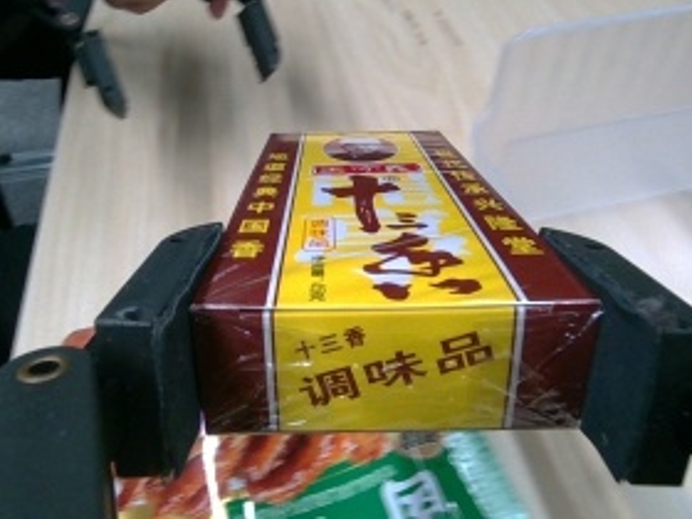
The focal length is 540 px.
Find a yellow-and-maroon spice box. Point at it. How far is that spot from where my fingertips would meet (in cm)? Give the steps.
Where the fingertips would meet: at (367, 264), depth ≈ 11.2 cm
Yellow-and-maroon spice box: at (394, 315), depth ≈ 7.7 cm
Ahead = object depth - fingertip depth = 7.7 - 11.2 = -3.5 cm
Right of the fingertips ≈ 0.1 cm
Down from the fingertips ≈ 0.5 cm
Distance = √(ahead² + right² + down²) = √((-3.5)² + 0.1² + 0.5²) = 3.5 cm
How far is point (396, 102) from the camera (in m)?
0.360
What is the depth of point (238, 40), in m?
0.417
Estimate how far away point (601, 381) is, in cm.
7.8
